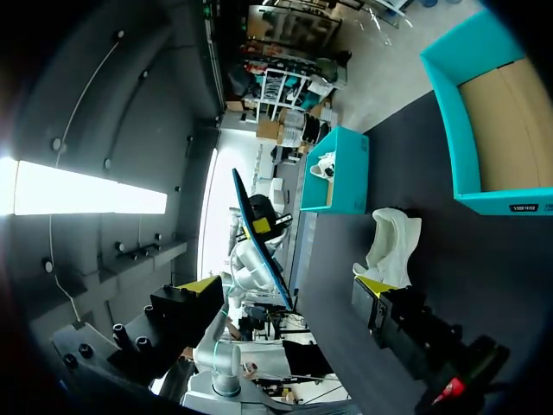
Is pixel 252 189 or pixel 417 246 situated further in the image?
pixel 252 189

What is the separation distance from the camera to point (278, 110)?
13.496 feet

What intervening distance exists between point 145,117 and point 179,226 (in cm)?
318.0

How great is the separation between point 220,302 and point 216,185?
4.977 m

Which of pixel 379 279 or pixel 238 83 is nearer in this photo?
pixel 379 279

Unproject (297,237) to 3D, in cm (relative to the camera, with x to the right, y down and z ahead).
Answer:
(7.5, 20.0, 148.7)

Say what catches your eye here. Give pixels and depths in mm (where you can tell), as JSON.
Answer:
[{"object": "insole", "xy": [260, 243], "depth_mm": 302}, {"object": "shoe", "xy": [393, 238]}]

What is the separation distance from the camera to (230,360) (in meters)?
0.467

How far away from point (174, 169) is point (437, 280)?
199.23 inches

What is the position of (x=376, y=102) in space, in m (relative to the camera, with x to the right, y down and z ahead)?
(1.029, -1.297, 1.663)

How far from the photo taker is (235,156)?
184.71 inches

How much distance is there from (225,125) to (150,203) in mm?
3705

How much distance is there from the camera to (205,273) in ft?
14.979

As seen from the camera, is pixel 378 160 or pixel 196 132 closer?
pixel 378 160

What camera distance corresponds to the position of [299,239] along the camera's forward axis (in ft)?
4.796

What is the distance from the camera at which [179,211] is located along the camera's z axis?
4.467m

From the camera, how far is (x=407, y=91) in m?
1.143

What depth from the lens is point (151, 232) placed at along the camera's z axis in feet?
10.353
